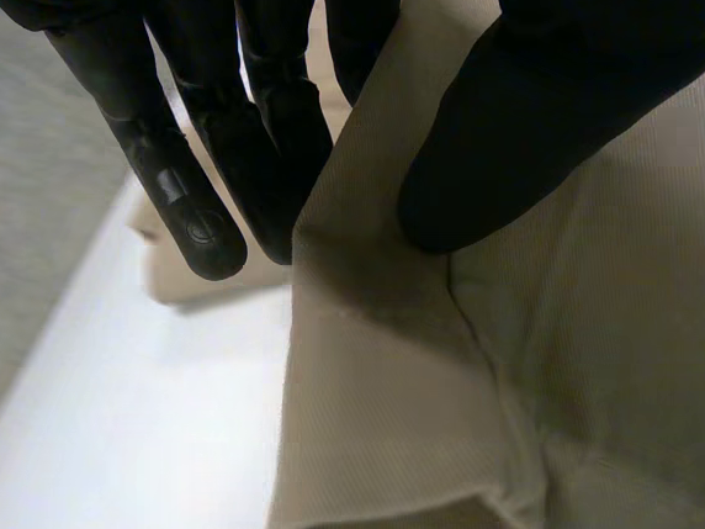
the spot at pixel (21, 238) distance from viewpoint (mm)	612
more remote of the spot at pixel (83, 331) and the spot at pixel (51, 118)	spot at pixel (51, 118)
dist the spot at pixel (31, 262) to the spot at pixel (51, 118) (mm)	188
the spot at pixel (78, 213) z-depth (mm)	650
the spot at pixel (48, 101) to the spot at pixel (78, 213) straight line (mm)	147
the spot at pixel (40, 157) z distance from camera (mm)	613
